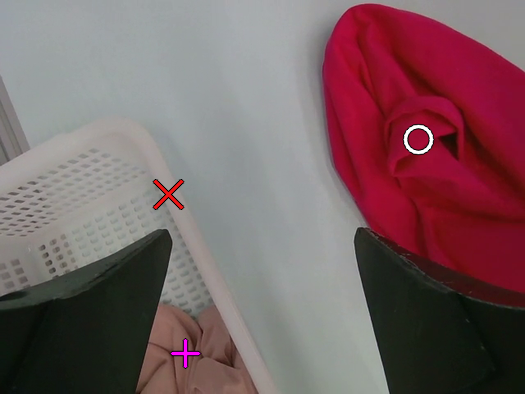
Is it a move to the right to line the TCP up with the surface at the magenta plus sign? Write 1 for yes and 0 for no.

0

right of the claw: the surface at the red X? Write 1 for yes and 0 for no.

0

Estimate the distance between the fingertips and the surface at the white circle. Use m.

0.201 metres

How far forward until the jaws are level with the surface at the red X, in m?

0.071 metres

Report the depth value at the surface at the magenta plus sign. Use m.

0.319 metres

